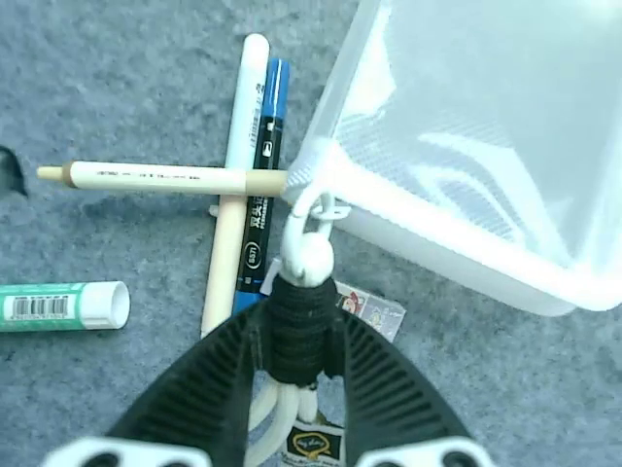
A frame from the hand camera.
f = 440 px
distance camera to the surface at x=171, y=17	19.3 centimetres.
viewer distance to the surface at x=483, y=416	19.9 centimetres.
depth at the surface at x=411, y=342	19.7 centimetres.
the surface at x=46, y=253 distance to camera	19.2 centimetres.
